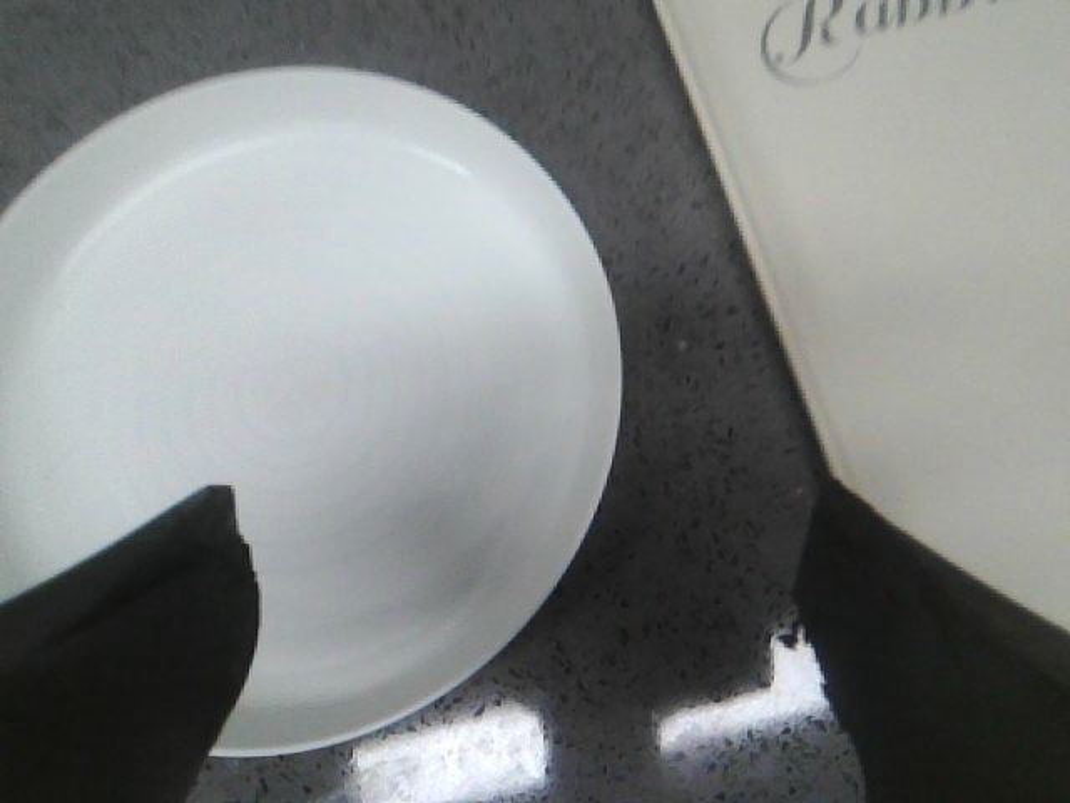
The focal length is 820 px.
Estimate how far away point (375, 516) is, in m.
0.219
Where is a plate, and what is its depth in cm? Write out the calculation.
Location: (298, 285)
Edges: (310, 67), (310, 746)
Size in pixels = 746 - 67 = 679 px
Actual size ≈ 17.6 cm
Depth = focal length × actual size / size in pixels = 820 × 17.6 / 679 = 21.3 cm
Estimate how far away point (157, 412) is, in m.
0.229
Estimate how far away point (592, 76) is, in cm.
24.7
